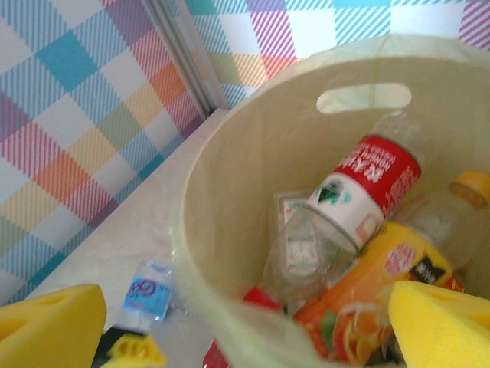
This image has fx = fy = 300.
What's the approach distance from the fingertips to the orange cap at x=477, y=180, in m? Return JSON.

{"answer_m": 0.156}

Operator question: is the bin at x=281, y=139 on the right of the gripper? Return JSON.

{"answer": true}

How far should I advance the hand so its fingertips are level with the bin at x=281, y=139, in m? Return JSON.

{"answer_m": 0.247}

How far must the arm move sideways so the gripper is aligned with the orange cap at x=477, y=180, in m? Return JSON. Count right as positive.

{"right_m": 0.193}

